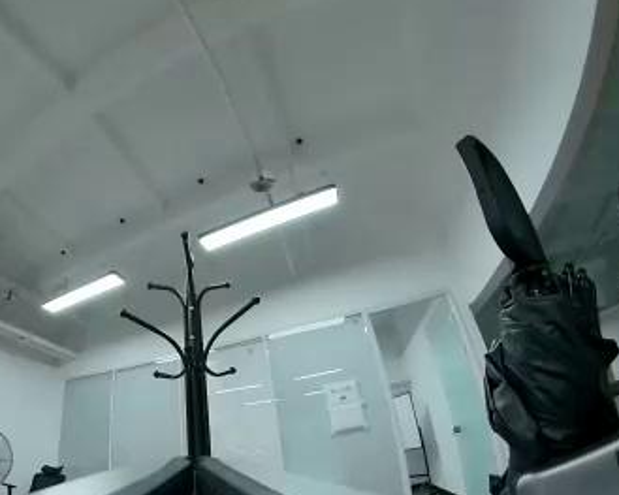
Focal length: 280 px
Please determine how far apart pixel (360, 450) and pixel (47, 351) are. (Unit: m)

4.68 m

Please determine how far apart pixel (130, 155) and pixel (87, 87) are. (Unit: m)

0.82 m

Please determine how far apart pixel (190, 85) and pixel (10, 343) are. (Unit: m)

4.42 m

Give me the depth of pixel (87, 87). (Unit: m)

1.95 m

